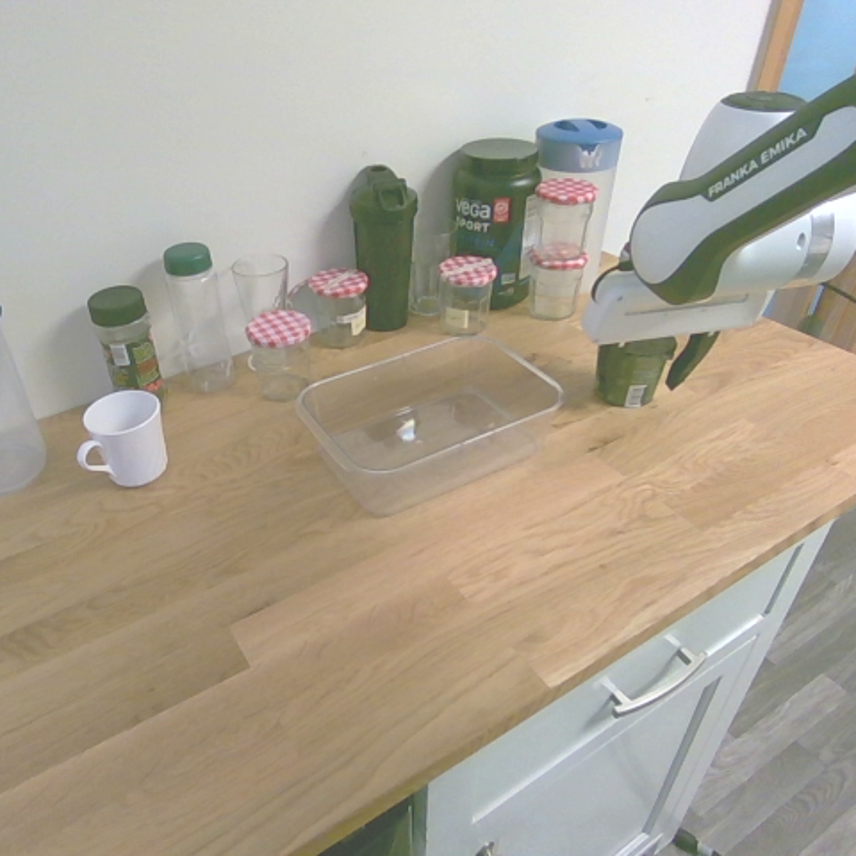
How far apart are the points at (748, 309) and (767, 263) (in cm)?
22.8
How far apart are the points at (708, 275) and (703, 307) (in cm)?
21.9
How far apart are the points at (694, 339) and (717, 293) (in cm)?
24.5
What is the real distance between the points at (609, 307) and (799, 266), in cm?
18.5
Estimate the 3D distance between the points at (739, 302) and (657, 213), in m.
0.252
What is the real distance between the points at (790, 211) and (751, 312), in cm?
33.2
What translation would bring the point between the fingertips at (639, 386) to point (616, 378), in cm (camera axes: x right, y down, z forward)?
-4.2, -0.6, -3.4
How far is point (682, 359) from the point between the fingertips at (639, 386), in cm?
5.6
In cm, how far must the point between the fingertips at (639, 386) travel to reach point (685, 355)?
6.1
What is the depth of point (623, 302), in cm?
71.7
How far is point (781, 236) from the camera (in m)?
0.541
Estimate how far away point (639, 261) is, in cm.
58.4
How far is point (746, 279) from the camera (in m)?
0.558
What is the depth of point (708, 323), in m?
0.758
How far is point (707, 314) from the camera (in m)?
0.748
